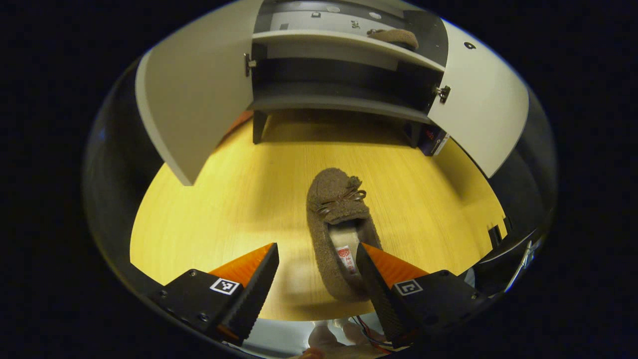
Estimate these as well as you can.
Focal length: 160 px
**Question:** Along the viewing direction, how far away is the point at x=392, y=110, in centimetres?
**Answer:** That's 32 cm.

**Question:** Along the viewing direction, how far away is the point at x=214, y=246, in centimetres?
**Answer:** That's 20 cm.

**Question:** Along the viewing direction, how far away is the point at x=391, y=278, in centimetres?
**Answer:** That's 8 cm.

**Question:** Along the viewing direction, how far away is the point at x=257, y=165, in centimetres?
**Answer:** That's 33 cm.

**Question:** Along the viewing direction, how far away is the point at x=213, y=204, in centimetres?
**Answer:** That's 25 cm.

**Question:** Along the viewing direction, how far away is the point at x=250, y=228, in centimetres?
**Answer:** That's 23 cm.

